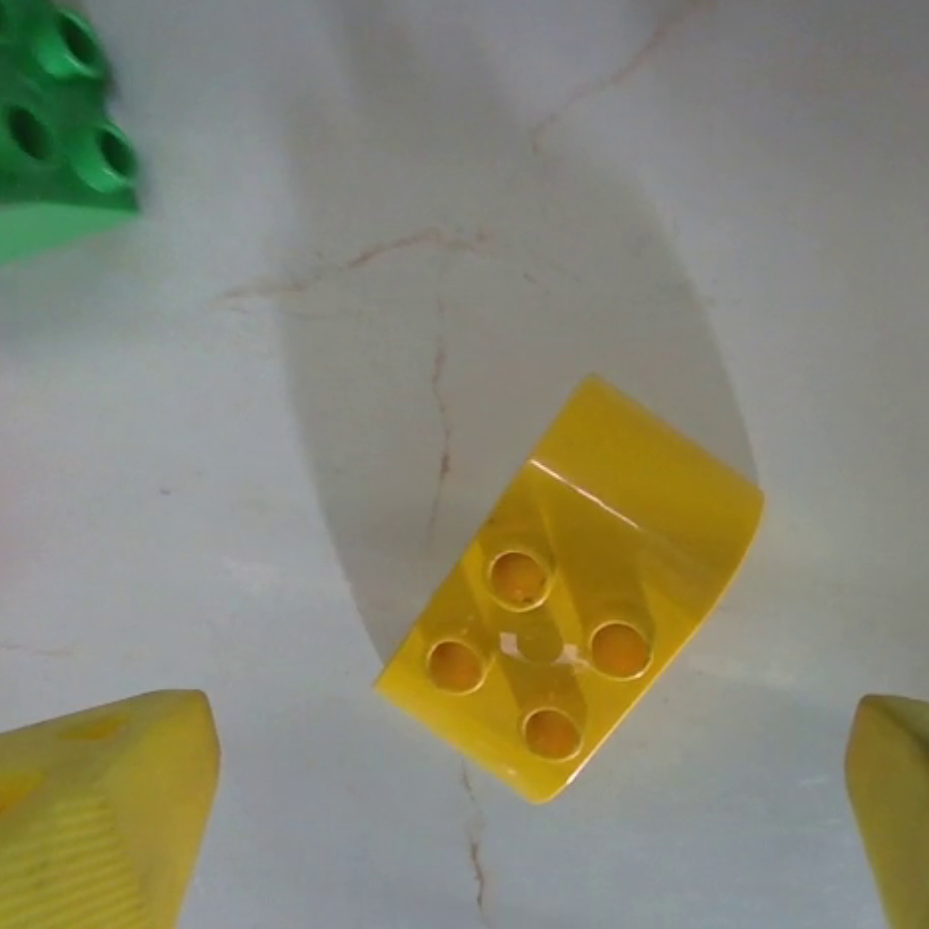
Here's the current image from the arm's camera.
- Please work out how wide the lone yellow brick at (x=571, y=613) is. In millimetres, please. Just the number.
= 31
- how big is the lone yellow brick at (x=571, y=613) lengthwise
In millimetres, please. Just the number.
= 57
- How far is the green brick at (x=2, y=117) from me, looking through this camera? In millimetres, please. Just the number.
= 96
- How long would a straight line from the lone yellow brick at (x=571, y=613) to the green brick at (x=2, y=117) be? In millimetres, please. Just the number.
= 95
